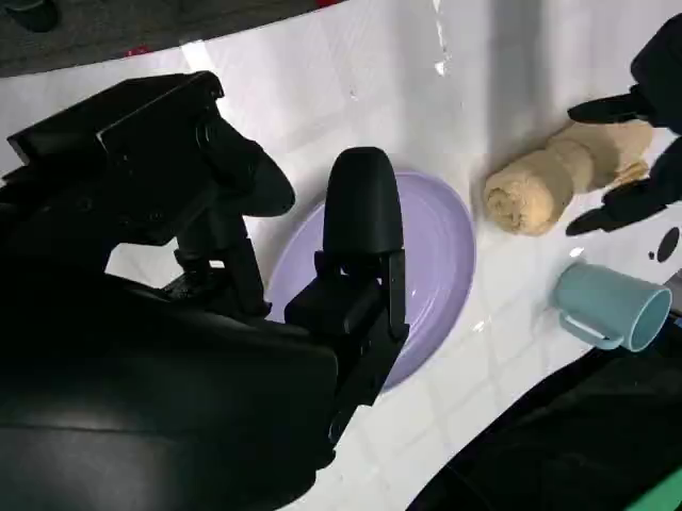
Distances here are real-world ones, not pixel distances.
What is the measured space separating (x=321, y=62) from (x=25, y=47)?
0.746m

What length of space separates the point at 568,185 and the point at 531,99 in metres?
0.083

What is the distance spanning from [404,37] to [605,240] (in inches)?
15.87

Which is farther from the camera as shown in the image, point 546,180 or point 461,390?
point 461,390

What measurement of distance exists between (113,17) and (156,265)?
2.402 feet

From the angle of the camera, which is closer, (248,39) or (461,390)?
(248,39)

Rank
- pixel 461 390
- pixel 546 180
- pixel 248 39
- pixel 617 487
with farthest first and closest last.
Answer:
1. pixel 617 487
2. pixel 461 390
3. pixel 546 180
4. pixel 248 39

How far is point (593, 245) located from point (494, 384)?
21.2 centimetres

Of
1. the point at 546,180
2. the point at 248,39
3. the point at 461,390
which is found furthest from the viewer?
the point at 461,390

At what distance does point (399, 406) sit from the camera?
42.2 centimetres

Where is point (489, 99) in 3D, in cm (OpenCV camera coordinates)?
(12.1, -13.1, 33.8)

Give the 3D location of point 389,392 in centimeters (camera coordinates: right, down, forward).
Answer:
(4.7, 12.9, 40.6)

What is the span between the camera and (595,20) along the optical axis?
369 mm

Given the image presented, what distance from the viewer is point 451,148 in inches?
13.21

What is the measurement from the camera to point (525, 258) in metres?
0.446

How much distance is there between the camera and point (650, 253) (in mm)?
612

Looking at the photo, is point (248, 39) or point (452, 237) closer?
point (248, 39)

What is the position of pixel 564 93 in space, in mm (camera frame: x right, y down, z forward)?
(206, -154, 382)

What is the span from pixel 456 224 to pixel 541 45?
0.167m

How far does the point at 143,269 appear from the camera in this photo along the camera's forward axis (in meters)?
0.247

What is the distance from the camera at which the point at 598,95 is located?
16.11 inches

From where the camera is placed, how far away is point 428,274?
14.41 inches

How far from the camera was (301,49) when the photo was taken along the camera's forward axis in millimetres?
245
